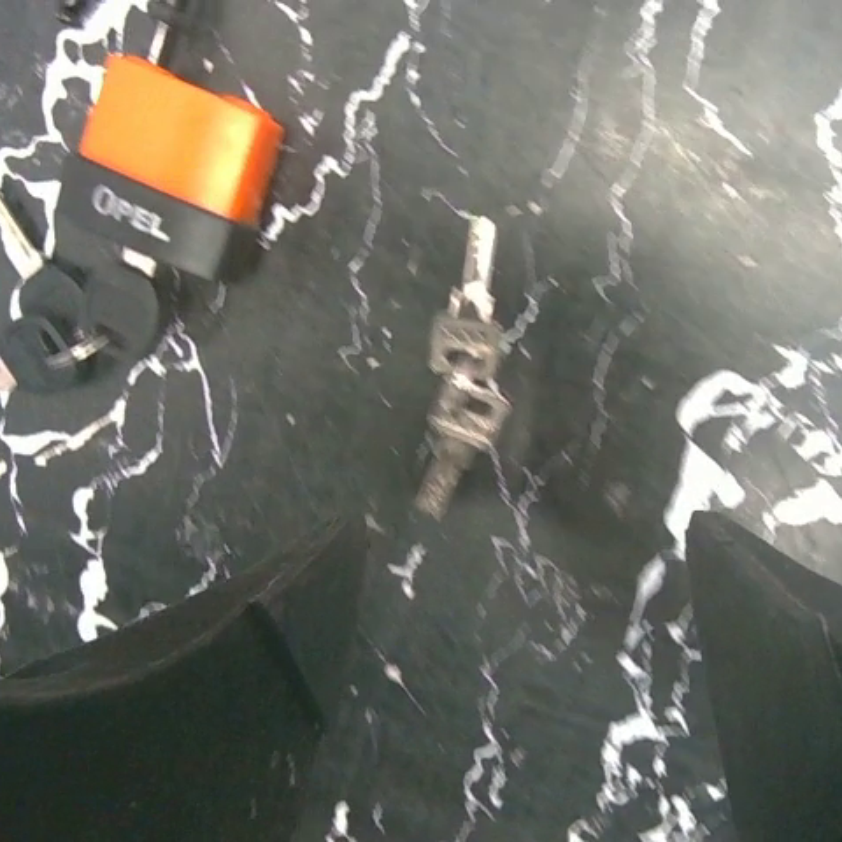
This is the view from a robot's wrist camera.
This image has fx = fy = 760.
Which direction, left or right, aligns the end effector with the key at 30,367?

Left

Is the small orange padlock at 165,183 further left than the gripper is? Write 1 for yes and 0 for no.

1

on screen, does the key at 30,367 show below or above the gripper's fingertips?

Above

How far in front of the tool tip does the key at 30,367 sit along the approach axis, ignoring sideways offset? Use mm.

Approximately 67mm

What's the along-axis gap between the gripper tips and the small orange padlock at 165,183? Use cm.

Approximately 7.8cm

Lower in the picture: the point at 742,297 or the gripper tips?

The gripper tips

